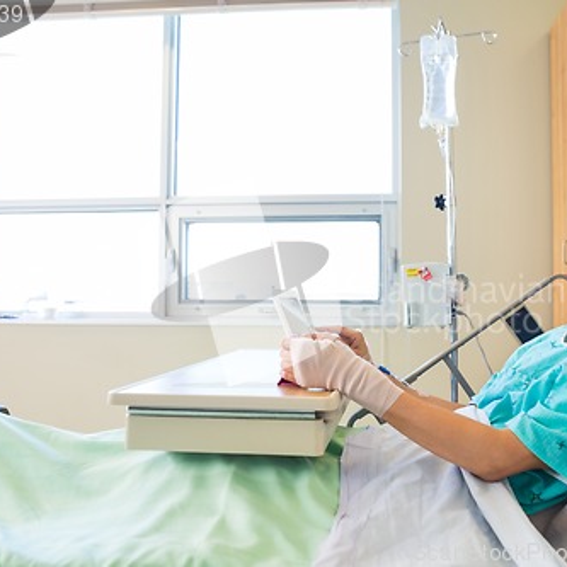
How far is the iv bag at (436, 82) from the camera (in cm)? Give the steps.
Edge pixels: (438, 34), (438, 128)
Actual size ~ 32.6 cm
Apparent size = 128 - 34 = 94 px
Focal length ~ 570 px
Depth = focal length * actual size / apparent size = 570 * 32.6 / 94 = 197.7 cm
